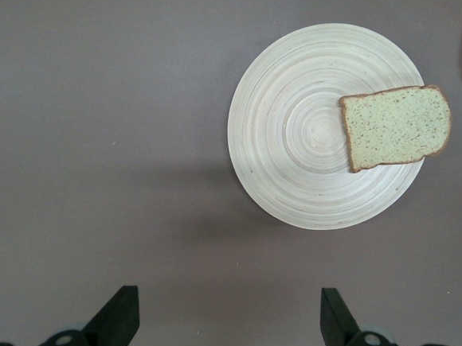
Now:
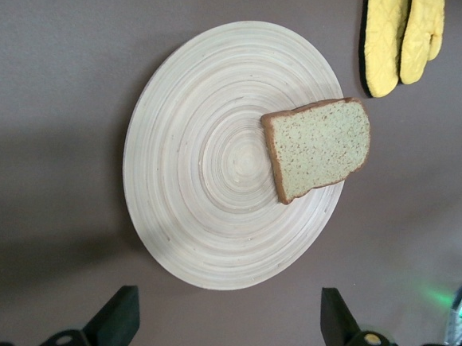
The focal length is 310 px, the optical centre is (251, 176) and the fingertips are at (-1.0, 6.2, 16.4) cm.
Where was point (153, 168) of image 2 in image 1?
[248, 121]
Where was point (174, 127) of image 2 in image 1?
[266, 97]
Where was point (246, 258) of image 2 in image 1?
[311, 208]
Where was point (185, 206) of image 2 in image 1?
[268, 153]
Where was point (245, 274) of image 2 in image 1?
[308, 218]
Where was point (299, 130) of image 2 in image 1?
[370, 110]
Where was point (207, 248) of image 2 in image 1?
[280, 189]
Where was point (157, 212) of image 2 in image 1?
[247, 151]
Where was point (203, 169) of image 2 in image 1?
[286, 130]
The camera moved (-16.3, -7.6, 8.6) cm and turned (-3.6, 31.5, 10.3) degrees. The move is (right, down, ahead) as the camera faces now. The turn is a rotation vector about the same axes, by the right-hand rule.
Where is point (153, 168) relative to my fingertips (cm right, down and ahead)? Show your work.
In image 1: (248, 121)
Lens distortion: small
Without the rotation = (248, 121) rotated by (3.6, -31.5, -10.3) degrees = (41, 107)
Disparity in x = 41 - 153 = -112 px
Pixels from centre = 41 - 251 = -210 px
Depth = (focal length × move right - pixels from centre × move ahead) / disparity = (310 × (-16.3) - (-210) × 8.6) / (-112) = (-5053 - (-1806)) / (-112) = -3247 / (-112) = 29.0 cm
Right of the camera = (x - centre x) × depth / focal length = (153 - 251) × 29.0 / 310 = -9.2 cm
Down from the camera = (y - centre y) × depth / focal length = (168 - 176) × 29.0 / 310 = -0.7 cm
From the fingertips = (right, down, depth) - fingertips = (-9.2, -0.7, 29.0) - (-1.0, 6.2, 16.4) = (-8.2, -6.9, 12.6) cm
Between the fingers? no
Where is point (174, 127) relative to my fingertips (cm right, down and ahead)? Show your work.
In image 1: (266, 97)
Lens distortion: small
Without the rotation = (266, 97) rotated by (3.6, -31.5, -10.3) degrees = (60, 77)
Disparity in x = 60 - 174 = -114 px
Pixels from centre = 60 - 251 = -191 px
Depth = (focal length × move right - pixels from centre × move ahead) / disparity = (310 × (-16.3) - (-191) × 8.6) / (-114) = (-5053 - (-1642.6)) / (-114) = -3410.4 / (-114) = 29.9 cm
Right of the camera = (x - centre x) × depth / focal length = (174 - 251) × 29.9 / 310 = -7.4 cm
Down from the camera = (y - centre y) × depth / focal length = (127 - 176) × 29.9 / 310 = -4.7 cm
From the fingertips = (right, down, depth) - fingertips = (-7.4, -4.7, 29.9) - (-1.0, 6.2, 16.4) = (-6.4, -10.9, 13.5) cm
Between the fingers? no
